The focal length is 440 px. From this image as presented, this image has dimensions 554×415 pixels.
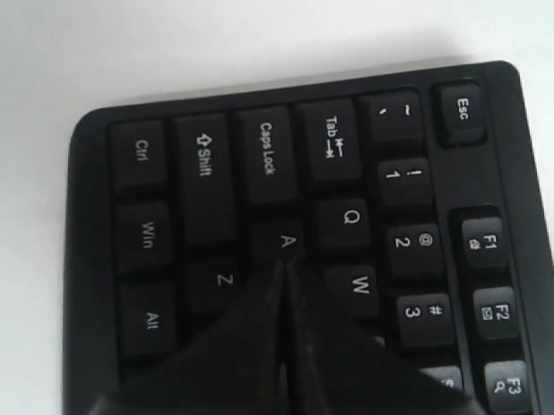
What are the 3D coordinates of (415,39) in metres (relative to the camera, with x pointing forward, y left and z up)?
(0.149, -0.047, 0.057)

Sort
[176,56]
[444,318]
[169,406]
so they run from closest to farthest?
[169,406] < [444,318] < [176,56]

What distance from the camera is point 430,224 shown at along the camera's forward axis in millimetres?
125

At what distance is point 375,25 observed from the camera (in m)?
0.150

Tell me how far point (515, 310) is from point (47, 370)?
14.2 cm

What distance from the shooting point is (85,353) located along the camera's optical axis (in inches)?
5.14

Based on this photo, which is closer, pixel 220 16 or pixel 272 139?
pixel 272 139

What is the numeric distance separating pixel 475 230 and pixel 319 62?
0.242 ft

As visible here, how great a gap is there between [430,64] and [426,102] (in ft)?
0.088

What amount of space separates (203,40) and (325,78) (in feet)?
0.145

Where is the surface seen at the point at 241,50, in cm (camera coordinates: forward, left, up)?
(15.0, 1.2, 5.4)

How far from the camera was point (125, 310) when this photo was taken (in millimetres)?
128

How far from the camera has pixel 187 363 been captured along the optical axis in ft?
0.220

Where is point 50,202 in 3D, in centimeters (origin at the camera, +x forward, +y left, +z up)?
(14.8, 7.5, 0.2)

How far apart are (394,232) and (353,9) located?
0.261 ft

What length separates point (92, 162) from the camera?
135mm

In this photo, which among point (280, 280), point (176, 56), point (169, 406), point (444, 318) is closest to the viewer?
point (169, 406)

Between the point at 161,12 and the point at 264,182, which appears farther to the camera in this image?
the point at 161,12

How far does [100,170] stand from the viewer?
0.135 meters

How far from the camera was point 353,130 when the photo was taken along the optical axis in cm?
12.9

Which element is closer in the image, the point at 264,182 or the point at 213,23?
the point at 264,182

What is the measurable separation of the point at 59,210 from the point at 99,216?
24 millimetres

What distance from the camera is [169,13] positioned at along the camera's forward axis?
0.152m
